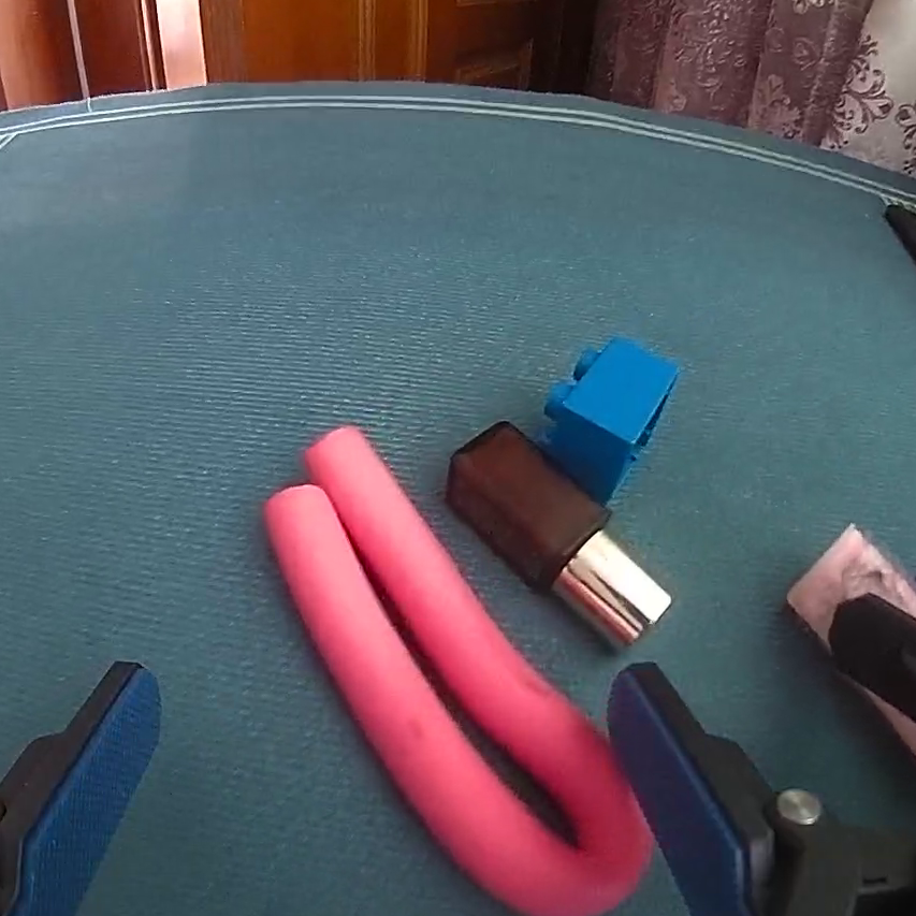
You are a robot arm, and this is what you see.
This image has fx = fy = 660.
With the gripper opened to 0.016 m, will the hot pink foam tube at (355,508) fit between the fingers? nope
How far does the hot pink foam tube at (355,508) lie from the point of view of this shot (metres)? 0.140
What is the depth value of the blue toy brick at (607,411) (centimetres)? 13.9
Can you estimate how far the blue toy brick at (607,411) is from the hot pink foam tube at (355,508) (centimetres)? 5.9
